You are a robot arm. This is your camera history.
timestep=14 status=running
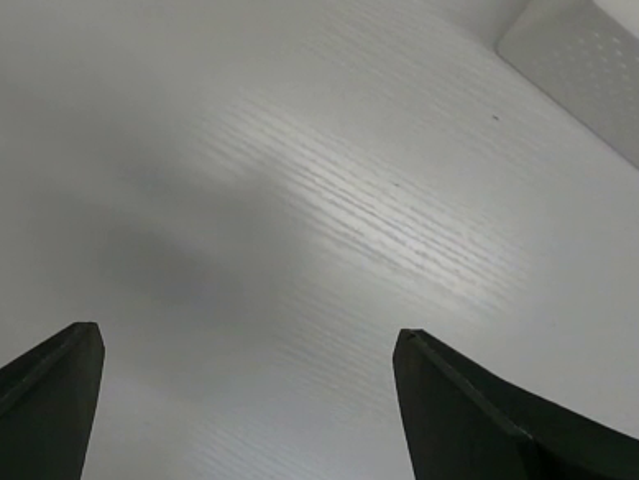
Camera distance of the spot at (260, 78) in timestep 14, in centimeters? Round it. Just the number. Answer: 34
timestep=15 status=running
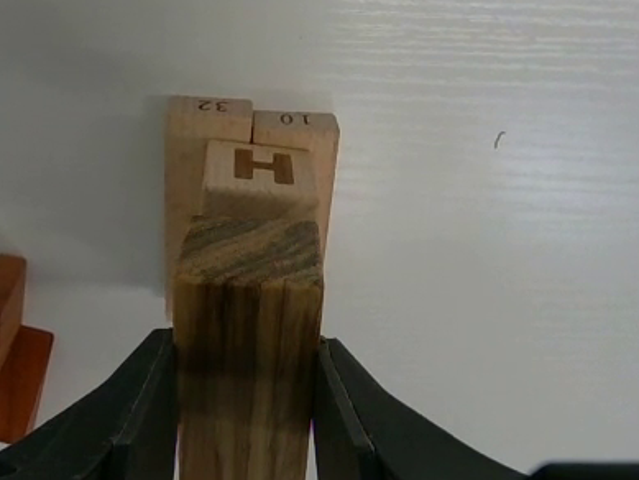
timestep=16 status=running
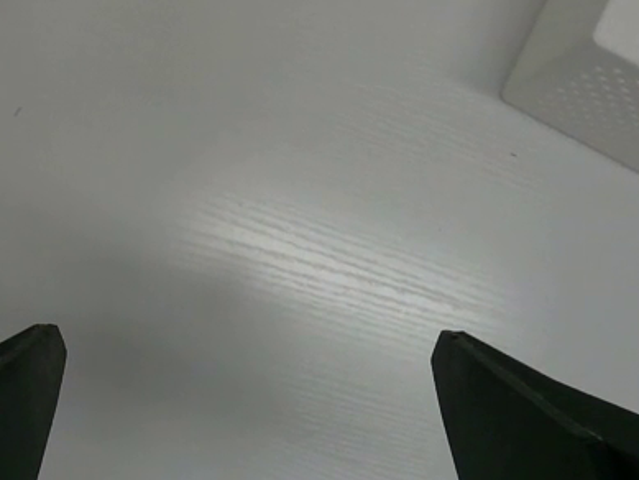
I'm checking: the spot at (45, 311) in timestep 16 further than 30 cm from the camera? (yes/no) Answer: yes
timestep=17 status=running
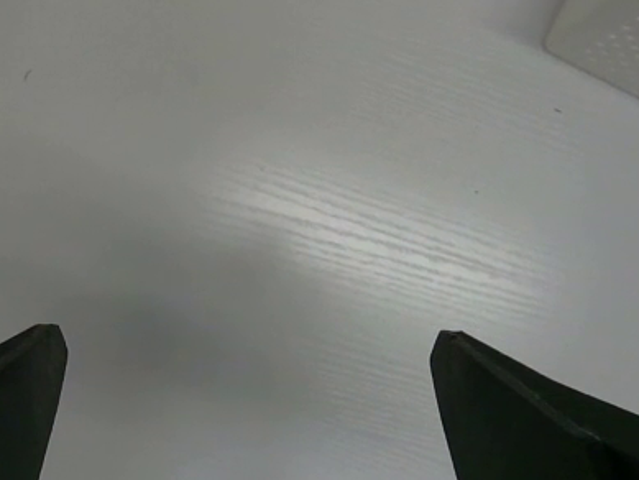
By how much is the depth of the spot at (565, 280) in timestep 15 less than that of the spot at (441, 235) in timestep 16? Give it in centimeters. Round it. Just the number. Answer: 15
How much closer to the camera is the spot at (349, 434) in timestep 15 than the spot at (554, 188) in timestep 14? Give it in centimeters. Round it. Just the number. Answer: 27
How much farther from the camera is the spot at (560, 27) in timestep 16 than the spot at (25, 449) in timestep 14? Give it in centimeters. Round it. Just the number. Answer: 26
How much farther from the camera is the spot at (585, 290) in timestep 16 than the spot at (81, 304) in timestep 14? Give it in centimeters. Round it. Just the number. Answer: 6
